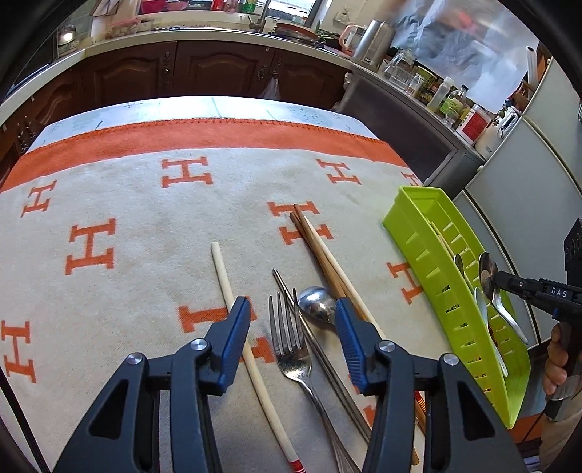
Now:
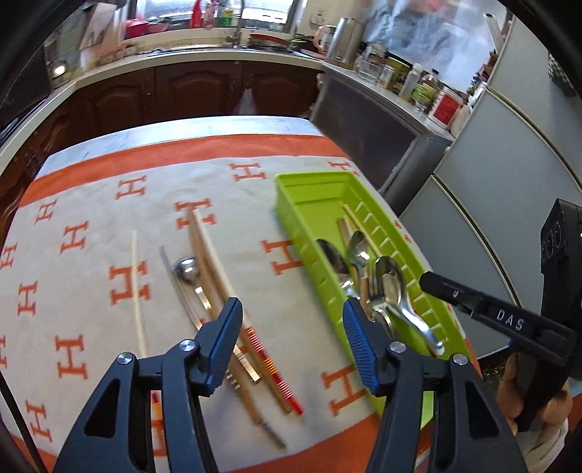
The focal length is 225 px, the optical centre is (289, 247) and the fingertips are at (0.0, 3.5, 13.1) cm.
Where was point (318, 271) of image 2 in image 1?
[448, 297]
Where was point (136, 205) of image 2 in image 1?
[203, 200]
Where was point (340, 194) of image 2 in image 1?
[427, 211]
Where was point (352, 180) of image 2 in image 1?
[442, 198]
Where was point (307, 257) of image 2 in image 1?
[434, 283]
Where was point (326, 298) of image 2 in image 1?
[453, 325]
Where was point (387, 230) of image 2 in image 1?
[475, 252]
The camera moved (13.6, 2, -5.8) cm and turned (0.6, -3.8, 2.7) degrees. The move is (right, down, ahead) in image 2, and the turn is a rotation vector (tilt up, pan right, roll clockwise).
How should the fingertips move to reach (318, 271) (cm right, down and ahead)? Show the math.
Same point in image 1: (448, 297)
Lens distortion: too large to triangulate
Depth by eye ≈ 21.3 cm
Right of the camera = (x - centre x) × depth / focal length = (318 - 289) × 21.3 / 225 = 2.7 cm
Down from the camera = (y - centre y) × depth / focal length = (271 - 247) × 21.3 / 225 = 2.3 cm
From the fingertips = (right, down, depth) - fingertips = (2.7, 2.3, 21.3) - (0.0, 3.5, 13.1) = (2.7, -1.2, 8.2) cm
Would closing now pinch that exact spot? no
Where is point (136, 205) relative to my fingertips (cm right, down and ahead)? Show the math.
Same point in image 1: (203, 200)
Lens distortion: too large to triangulate
Depth by eye ≈ 23.5 cm
Right of the camera ≈ -19.7 cm
Down from the camera ≈ -5.3 cm
From the fingertips = (right, down, depth) - fingertips = (-19.7, -5.3, 23.5) - (0.0, 3.5, 13.1) = (-19.7, -8.8, 10.4) cm
Would closing now pinch that exact spot? no
